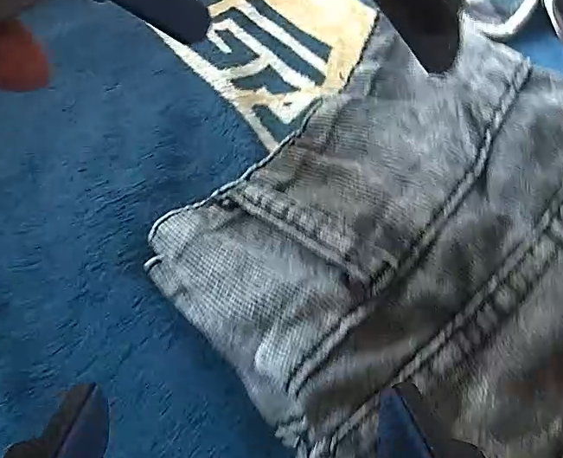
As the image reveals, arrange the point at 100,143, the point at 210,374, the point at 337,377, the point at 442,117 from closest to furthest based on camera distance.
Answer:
1. the point at 337,377
2. the point at 210,374
3. the point at 442,117
4. the point at 100,143

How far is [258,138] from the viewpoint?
21.0cm

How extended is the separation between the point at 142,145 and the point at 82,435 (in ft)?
0.42

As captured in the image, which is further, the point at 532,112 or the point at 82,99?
the point at 82,99

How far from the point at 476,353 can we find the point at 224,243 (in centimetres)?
7.6

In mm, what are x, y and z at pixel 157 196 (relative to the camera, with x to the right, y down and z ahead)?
(-43, -12, 184)

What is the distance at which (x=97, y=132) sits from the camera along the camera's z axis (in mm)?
198

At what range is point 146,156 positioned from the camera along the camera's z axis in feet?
0.64

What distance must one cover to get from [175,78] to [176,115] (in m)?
0.02

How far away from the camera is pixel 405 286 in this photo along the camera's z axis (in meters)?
0.14

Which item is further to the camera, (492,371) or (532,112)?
(532,112)

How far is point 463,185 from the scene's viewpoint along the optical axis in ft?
0.51

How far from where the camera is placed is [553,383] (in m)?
0.12

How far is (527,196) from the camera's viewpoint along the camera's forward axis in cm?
14.8

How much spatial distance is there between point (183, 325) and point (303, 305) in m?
0.04

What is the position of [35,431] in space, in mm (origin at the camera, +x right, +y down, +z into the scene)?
(-69, 57, 131)

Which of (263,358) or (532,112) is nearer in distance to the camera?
(263,358)

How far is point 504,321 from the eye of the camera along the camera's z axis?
0.14 metres

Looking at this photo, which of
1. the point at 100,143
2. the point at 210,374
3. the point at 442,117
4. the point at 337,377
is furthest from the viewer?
the point at 100,143

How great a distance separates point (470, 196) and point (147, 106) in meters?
0.13

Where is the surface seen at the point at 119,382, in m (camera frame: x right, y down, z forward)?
(-0.046, 0.044, 0.144)

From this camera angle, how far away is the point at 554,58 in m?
0.29

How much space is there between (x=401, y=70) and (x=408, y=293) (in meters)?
0.09
